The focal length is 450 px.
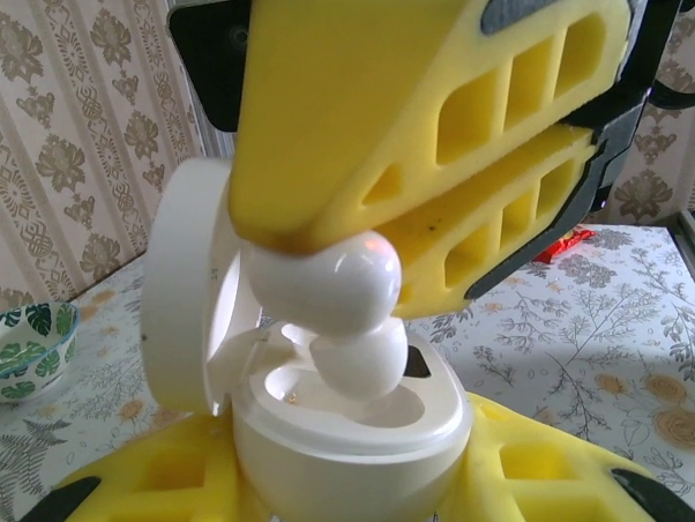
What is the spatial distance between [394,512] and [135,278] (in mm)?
623

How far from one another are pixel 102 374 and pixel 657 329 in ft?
1.727

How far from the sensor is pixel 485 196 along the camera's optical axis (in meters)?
0.072

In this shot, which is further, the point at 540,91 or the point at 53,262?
the point at 53,262

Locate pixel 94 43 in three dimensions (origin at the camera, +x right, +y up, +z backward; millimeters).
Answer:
(-340, 292, -594)

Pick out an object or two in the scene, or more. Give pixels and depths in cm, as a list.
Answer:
- charging case (353, 425): 6.1 cm
- white earbud (324, 286): 5.6 cm

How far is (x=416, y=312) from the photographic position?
0.077 metres

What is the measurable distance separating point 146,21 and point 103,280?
0.392 m

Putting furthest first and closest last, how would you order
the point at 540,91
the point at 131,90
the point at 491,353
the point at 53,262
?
1. the point at 131,90
2. the point at 53,262
3. the point at 491,353
4. the point at 540,91

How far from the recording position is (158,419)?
0.377m

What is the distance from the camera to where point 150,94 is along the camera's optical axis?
2.262 feet

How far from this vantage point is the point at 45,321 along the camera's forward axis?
1.522ft

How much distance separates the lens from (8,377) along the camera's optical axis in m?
0.370

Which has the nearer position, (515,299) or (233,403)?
(233,403)

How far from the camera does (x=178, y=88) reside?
2.425ft

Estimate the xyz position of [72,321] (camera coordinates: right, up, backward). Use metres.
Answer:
(-0.274, -0.060, -0.443)

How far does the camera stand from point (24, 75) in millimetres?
518

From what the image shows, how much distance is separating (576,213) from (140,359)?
455 mm
